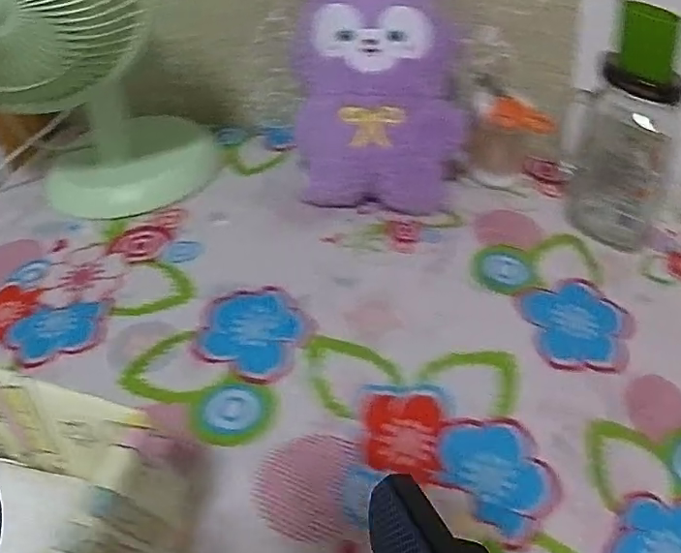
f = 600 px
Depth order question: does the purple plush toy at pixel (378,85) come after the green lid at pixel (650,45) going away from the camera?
Yes.
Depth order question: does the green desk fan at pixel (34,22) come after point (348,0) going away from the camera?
No.
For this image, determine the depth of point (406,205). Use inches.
~18.5 in.
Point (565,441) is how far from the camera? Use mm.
~314 mm.
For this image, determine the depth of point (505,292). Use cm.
~40.9 cm.
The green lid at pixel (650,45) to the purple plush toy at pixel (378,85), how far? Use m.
~0.212 m.
